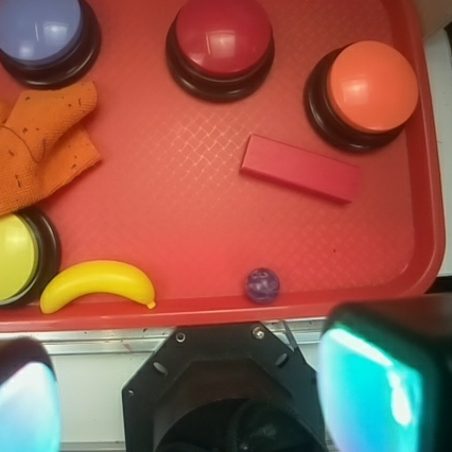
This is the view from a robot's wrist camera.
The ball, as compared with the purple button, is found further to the right in the image.
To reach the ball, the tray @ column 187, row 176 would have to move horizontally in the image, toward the right.
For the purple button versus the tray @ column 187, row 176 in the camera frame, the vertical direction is up.
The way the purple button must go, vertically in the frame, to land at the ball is down.
